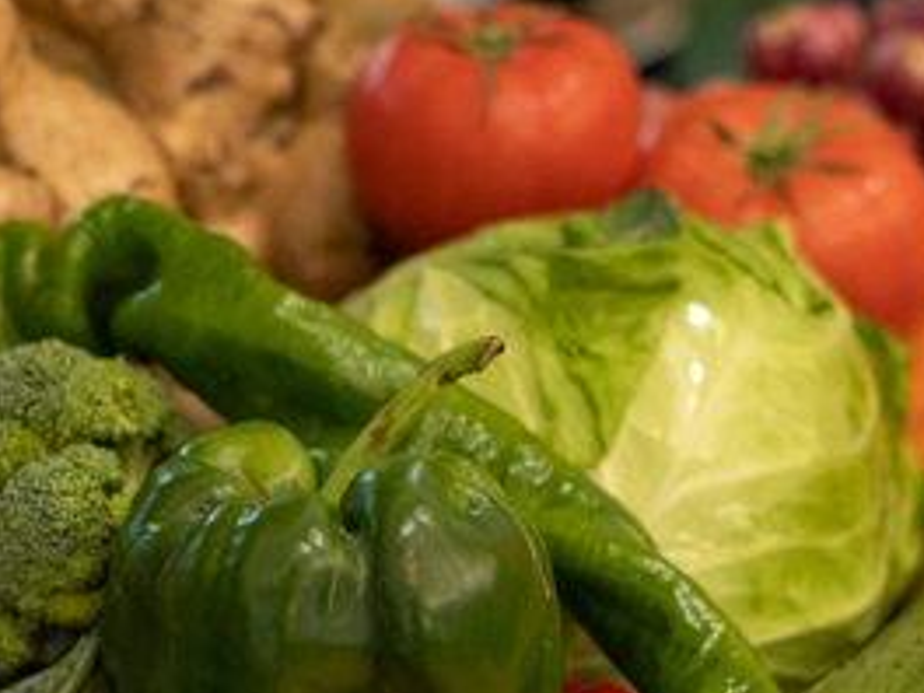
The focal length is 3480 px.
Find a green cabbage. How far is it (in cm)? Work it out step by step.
Position in the image: (694, 407)
Edges: (477, 232), (911, 568)
Size in the image = √((911 - 477)² + (568 - 232)²) = 549 px
Actual size ≈ 12.3 cm
Distance = focal length × actual size / size in the image = 3480 × 12.3 / 549 = 78.0 cm
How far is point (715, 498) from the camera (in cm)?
76.5
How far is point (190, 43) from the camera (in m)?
0.892
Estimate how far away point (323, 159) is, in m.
0.899
